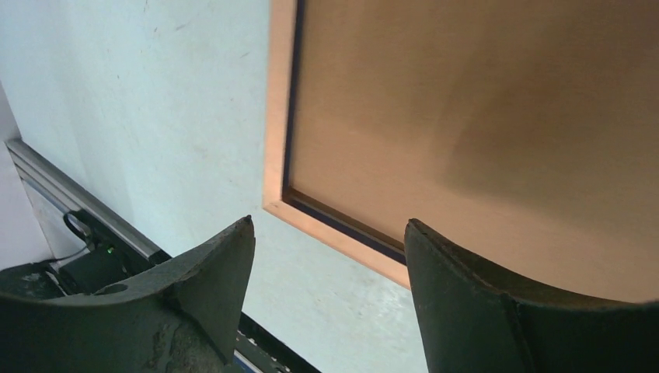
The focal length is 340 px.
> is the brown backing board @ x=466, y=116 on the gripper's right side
Yes.
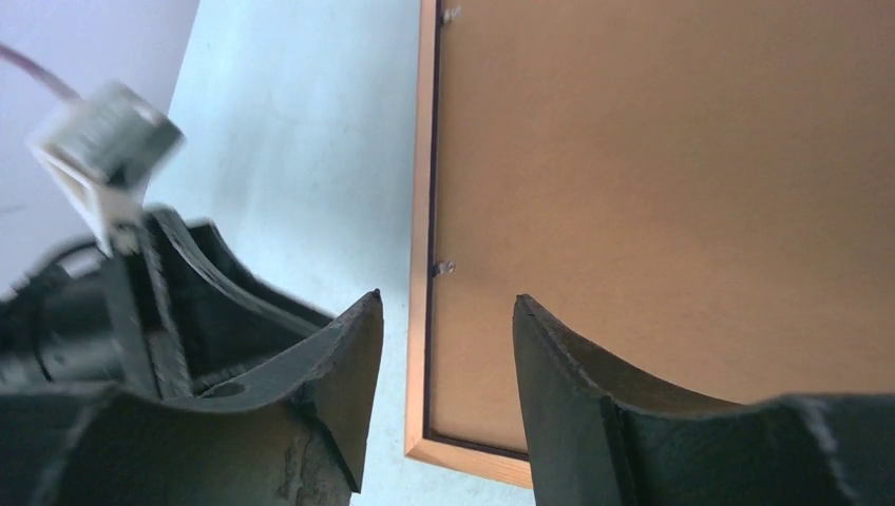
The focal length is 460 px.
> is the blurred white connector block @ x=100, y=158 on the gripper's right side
No.
